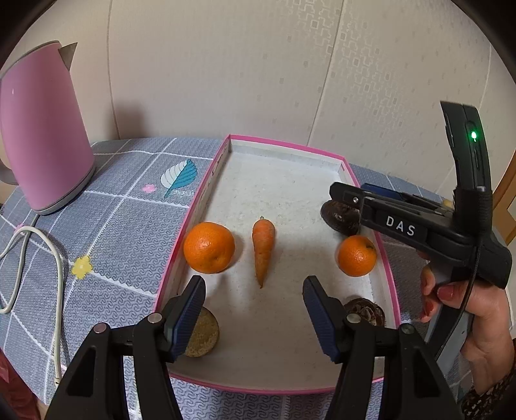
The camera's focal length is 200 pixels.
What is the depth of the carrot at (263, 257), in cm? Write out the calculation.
Physical span: about 5.8 cm
Edge pixels: (263, 218), (263, 282)
Apparent span = 282 - 218 = 64 px
Depth = focal length * physical span / apparent span = 200 * 5.8 / 64 = 18.1 cm
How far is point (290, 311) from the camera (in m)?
0.148
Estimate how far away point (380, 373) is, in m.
0.108
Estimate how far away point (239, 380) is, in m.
0.109
